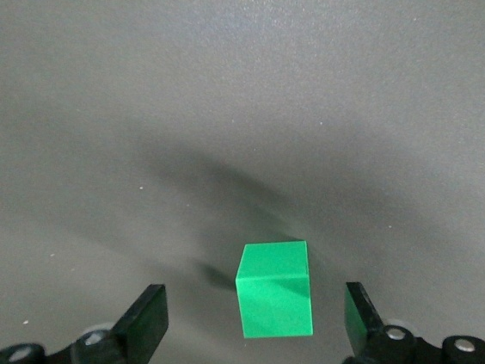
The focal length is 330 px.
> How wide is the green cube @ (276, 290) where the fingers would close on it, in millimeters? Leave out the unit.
35
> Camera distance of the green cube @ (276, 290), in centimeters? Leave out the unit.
16
